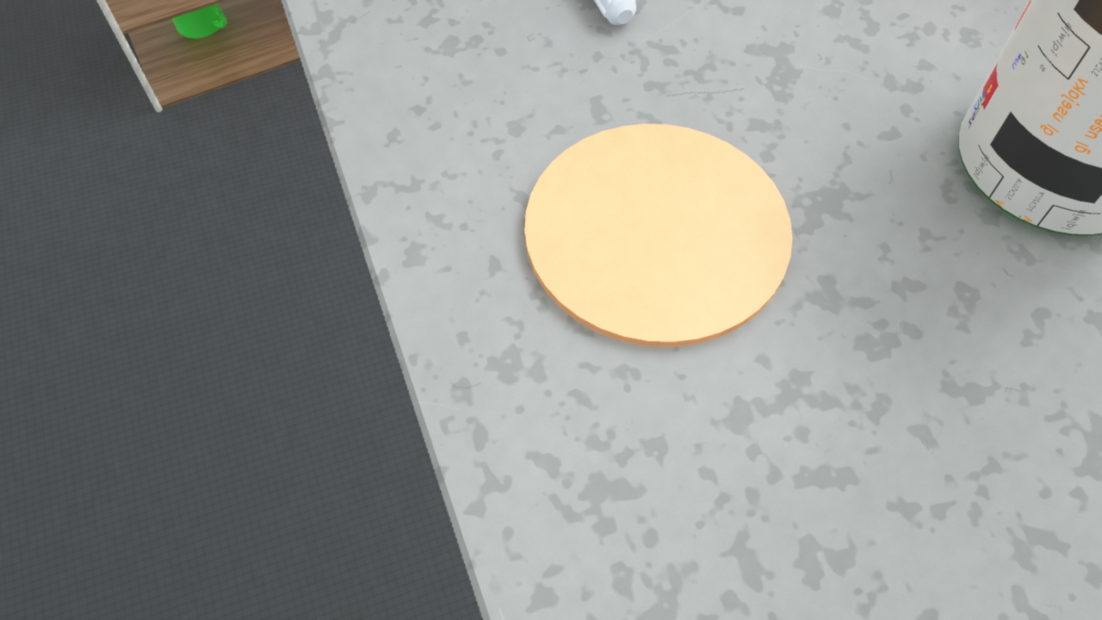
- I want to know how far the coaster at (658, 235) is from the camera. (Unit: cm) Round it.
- roughly 34 centimetres
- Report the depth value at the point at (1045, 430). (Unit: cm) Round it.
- roughly 30 centimetres
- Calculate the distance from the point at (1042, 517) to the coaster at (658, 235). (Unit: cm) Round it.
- roughly 16 centimetres
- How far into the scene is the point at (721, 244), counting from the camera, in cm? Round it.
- roughly 33 centimetres
